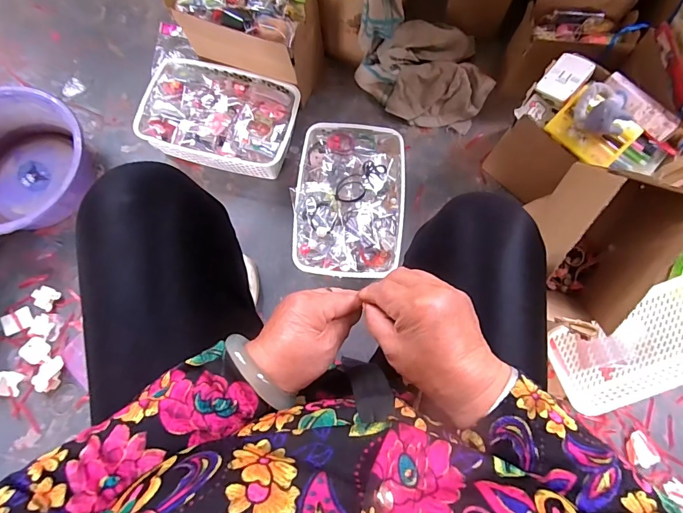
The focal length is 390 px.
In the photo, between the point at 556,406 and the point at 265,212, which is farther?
the point at 265,212

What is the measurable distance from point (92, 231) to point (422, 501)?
1.099 ft

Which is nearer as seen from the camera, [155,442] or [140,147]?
[155,442]

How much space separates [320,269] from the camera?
0.729 meters

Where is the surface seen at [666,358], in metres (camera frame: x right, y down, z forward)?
(0.498, 0.154, 0.605)

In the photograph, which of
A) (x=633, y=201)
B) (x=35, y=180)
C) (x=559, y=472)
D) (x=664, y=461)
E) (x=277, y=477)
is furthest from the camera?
(x=35, y=180)

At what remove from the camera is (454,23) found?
0.874m

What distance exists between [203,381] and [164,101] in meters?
0.660

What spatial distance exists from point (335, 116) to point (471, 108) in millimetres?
302

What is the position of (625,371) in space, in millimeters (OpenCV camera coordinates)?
(437, 175, 610)

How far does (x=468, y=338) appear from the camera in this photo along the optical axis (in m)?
0.292

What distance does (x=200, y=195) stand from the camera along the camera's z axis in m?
0.410

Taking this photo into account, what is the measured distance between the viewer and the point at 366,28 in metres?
0.741

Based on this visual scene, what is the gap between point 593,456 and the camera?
0.266 meters

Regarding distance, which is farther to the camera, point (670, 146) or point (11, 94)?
point (11, 94)

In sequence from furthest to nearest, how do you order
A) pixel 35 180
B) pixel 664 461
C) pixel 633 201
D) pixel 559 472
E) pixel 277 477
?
pixel 35 180, pixel 664 461, pixel 633 201, pixel 559 472, pixel 277 477

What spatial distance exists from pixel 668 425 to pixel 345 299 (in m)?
0.797

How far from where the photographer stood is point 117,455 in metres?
0.273

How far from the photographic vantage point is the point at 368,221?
28.06 inches

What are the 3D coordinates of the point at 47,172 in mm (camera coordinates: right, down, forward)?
(-625, -182, 842)

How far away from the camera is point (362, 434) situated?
234 millimetres

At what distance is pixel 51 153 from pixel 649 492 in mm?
1073

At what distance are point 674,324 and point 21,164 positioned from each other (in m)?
1.247
